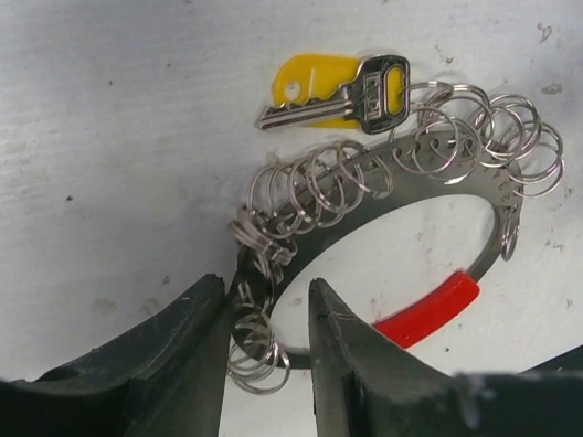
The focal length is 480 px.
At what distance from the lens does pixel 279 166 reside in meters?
0.155

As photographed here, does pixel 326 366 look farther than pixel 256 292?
No

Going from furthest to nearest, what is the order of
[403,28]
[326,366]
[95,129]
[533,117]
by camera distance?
[533,117], [403,28], [95,129], [326,366]

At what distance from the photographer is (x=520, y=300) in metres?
0.238

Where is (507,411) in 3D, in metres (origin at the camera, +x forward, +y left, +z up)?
(0.031, -0.014, -0.013)

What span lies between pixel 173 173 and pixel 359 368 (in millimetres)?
88

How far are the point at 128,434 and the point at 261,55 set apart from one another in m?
0.111

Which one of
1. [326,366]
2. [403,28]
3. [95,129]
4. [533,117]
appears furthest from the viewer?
[533,117]

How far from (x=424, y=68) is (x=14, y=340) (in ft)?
0.517

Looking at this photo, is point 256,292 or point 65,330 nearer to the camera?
point 65,330

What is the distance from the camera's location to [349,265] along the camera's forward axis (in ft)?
0.603

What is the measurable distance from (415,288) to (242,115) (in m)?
0.109

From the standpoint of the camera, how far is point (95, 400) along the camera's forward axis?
1.94 inches

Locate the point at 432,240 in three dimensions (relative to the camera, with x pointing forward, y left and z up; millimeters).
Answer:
(197, -58, -9)

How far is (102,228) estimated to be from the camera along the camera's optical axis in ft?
0.455

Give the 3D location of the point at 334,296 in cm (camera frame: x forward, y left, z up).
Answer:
(12.2, -1.1, -2.0)

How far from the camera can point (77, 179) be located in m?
0.131

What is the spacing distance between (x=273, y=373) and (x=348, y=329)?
0.100 meters

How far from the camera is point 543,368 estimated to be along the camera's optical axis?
27.5cm

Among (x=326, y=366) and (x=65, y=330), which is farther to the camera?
(x=65, y=330)

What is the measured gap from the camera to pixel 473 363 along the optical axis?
0.794 feet

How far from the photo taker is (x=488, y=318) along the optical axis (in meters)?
0.233

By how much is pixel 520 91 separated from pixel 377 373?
0.154m
